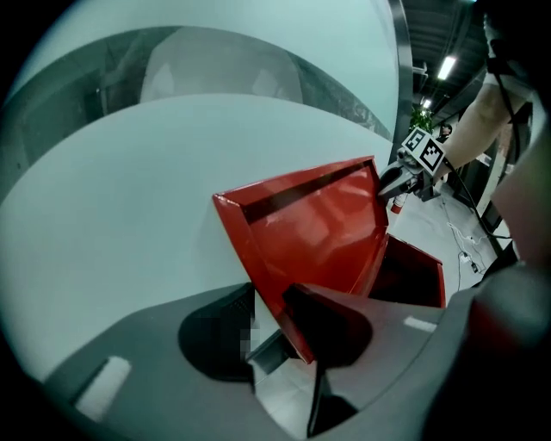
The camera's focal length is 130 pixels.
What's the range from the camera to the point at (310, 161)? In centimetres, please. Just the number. 13.4
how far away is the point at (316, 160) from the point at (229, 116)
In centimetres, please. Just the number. 10.8
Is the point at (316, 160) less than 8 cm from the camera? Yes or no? no
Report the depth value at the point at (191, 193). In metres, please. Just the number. 0.068
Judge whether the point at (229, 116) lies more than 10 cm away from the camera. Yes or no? no
